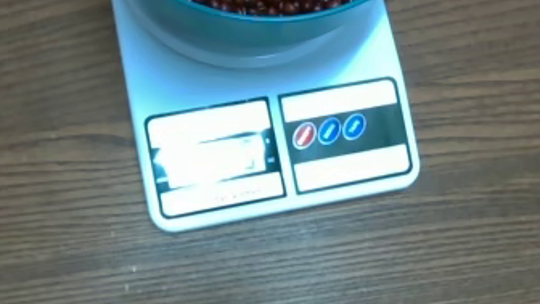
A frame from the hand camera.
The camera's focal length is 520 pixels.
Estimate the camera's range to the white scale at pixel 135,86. 28.4 centimeters, roughly.
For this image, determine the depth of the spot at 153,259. Maybe 28.4 centimeters.
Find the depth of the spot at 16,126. Around 29.6 centimeters.
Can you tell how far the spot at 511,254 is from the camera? I'd say 30.4 centimeters.
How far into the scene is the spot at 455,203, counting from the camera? 30.8 centimeters from the camera.
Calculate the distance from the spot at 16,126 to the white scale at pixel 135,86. About 7.5 centimeters apart.
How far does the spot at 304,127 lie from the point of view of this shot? Roughly 29.0 centimeters.
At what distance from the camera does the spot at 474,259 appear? The depth is 30.1 centimeters.
